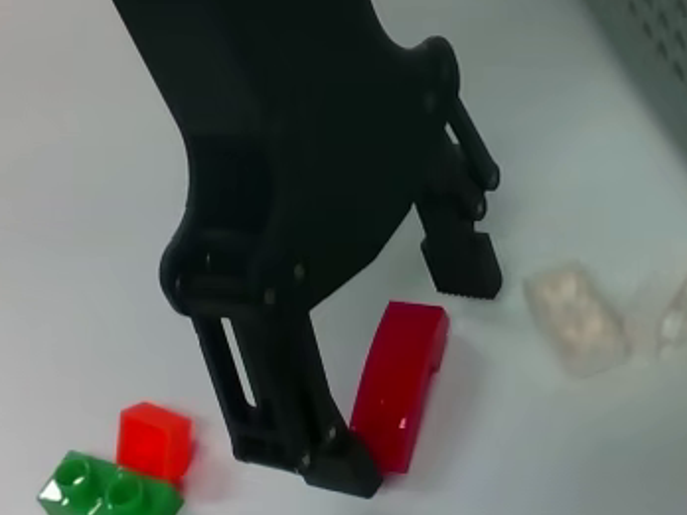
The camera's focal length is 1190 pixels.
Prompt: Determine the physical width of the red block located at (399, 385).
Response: About 2 cm, judging by the image.

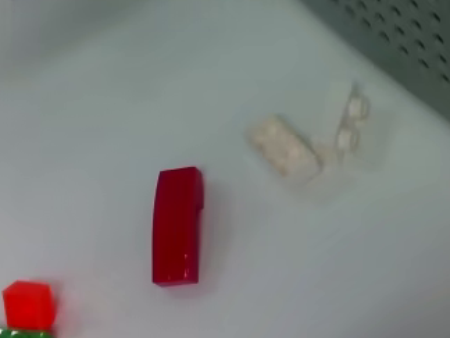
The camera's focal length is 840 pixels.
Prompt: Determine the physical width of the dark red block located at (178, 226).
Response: About 2 cm, judging by the image.

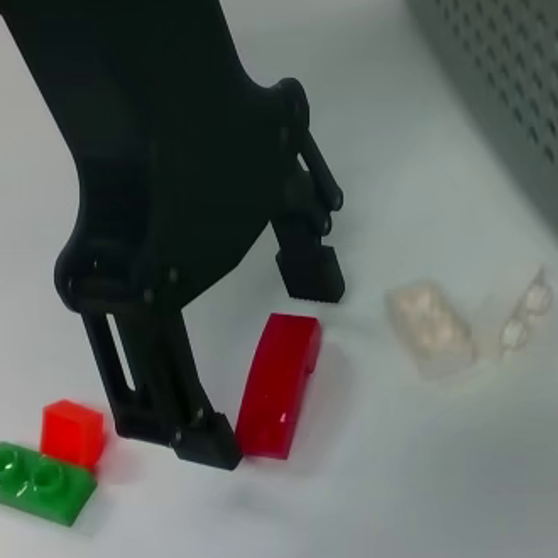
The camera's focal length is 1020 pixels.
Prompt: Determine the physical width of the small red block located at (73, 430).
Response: About 2 cm, judging by the image.

